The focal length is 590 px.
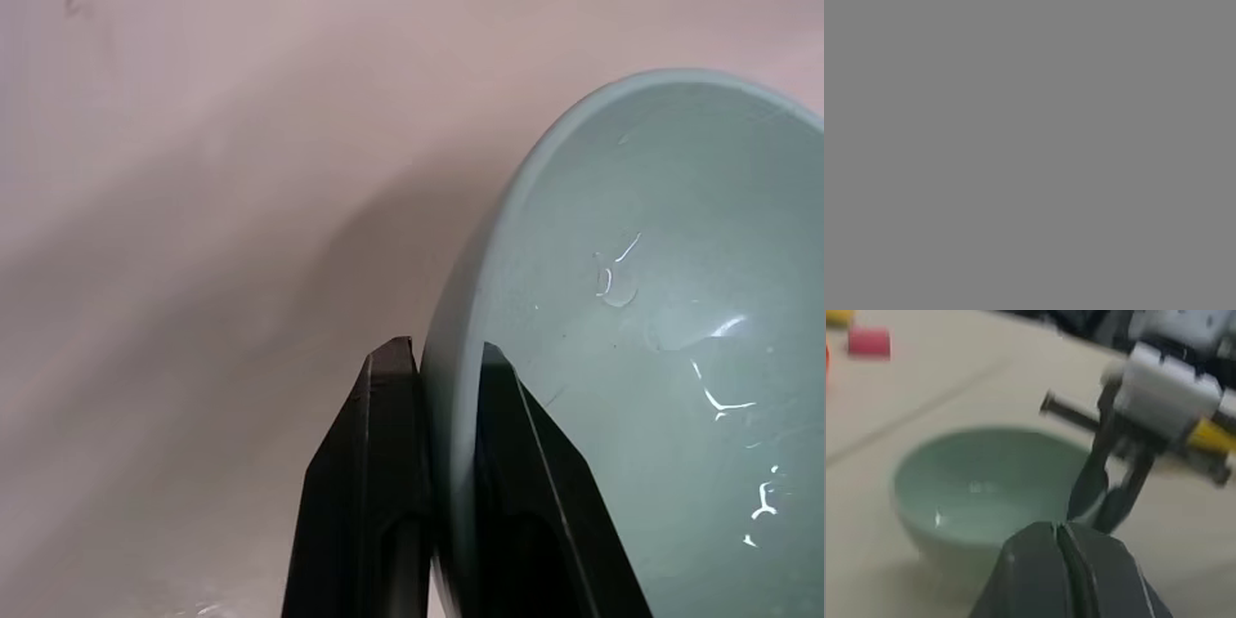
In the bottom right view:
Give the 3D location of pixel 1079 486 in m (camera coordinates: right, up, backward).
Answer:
(0.030, -0.015, -0.372)

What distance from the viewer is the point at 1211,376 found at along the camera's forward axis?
0.343 m

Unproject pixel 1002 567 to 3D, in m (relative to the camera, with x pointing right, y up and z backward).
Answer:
(-0.004, -0.013, -0.075)

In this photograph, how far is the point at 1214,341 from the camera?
0.338m

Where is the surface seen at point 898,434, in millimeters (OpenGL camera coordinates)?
(-121, 26, -542)

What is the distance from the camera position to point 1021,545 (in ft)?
0.258

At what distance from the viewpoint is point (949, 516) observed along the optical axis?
1.277 ft

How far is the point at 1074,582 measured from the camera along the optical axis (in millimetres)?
72

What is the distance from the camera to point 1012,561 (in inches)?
2.92

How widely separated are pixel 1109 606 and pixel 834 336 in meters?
0.712

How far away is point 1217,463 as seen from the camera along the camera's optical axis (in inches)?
15.20

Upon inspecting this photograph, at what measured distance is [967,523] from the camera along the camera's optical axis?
39.1cm

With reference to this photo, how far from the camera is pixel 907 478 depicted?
0.377 m
